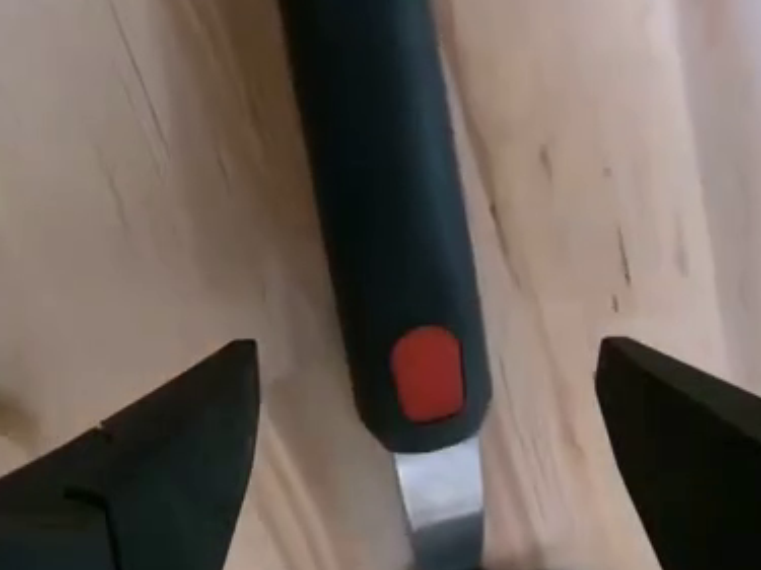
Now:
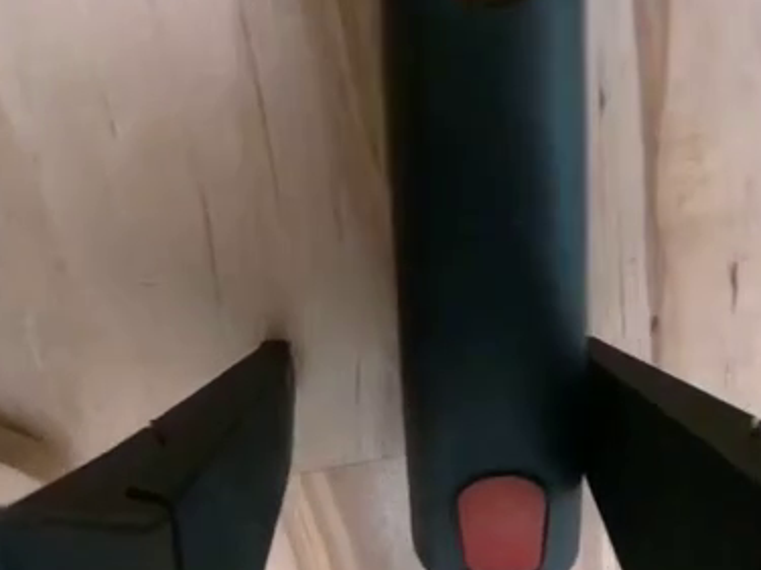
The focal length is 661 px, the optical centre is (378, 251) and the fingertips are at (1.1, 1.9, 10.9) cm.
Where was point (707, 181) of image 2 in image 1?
[505, 87]
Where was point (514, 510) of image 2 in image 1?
[435, 358]
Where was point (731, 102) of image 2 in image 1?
[507, 23]
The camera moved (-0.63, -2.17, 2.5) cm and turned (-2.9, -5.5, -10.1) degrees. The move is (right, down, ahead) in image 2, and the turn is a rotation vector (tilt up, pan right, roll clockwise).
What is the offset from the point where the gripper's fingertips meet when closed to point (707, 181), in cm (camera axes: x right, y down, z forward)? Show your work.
Match in image 1: (505, 87)
Lens distortion: small
Corrected for the turn = (505, 87) rotated by (2.9, 5.5, 10.1) degrees = (605, 78)
Parallax in y = 78 - 181 = -103 px
Pixels from centre = 78 - 251 = -173 px
Depth = (focal length * move down - pixels from centre * move ahead) / parallax = (661 * (-2.17) - (-173) * 2.5) / (-103) = (-1434.37 - (-432.5)) / (-103) = -1001.87 / (-103) = 9.7 cm
Right of the camera = (x - centre x) * depth / focal length = (707 - 378) * 9.7 / 661 = 4.8 cm
Down from the camera = (y - centre y) * depth / focal length = (181 - 251) * 9.7 / 661 = -1.0 cm
From the fingertips = (right, down, depth) - fingertips = (4.8, -1.0, 9.7) - (1.1, 1.9, 10.9) = (3.7, -2.9, -1.2) cm
If I closed now, would that point be between the fingertips? no
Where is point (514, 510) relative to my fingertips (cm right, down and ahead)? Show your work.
Match in image 1: (435, 358)
Lens distortion: small
Corrected for the turn = (435, 358) rotated by (2.9, 5.5, 10.1) degrees = (482, 339)
Parallax in y = 339 - 510 = -171 px
Pixels from centre = 339 - 251 = 88 px
Depth = (focal length * move down - pixels from centre * move ahead) / parallax = (661 * (-2.17) - 88 * 2.5) / (-171) = (-1434.37 - 220) / (-171) = -1654.37 / (-171) = 9.7 cm
Right of the camera = (x - centre x) * depth / focal length = (514 - 378) * 9.7 / 661 = 2.0 cm
Down from the camera = (y - centre y) * depth / focal length = (510 - 251) * 9.7 / 661 = 3.8 cm
From the fingertips = (right, down, depth) - fingertips = (2.0, 3.8, 9.7) - (1.1, 1.9, 10.9) = (0.9, 1.9, -1.2) cm
If I closed now, would that point be between the fingertips? maybe
